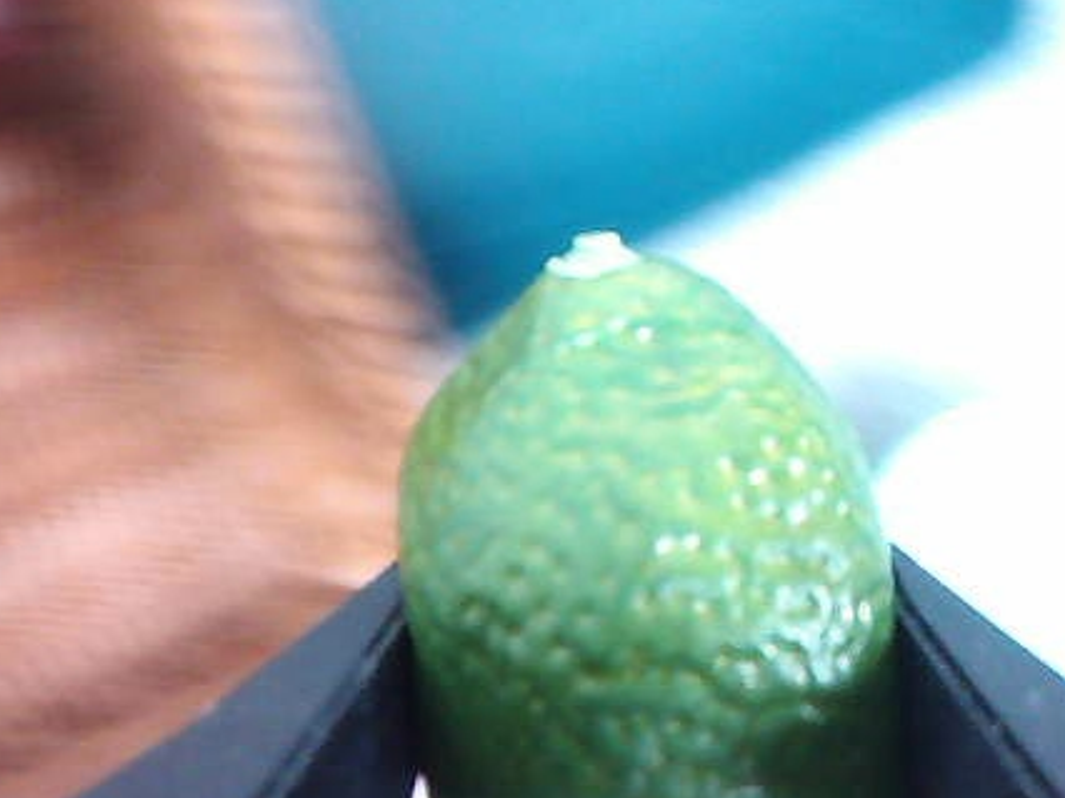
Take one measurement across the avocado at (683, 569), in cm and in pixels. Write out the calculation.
Actual size ≈ 4.4 cm
Endpoints: (401, 569), (891, 569)
Size in pixels = 891 − 401 = 490 px
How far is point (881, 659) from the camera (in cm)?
9.8
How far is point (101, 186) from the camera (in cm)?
29.1
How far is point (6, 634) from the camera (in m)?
0.26
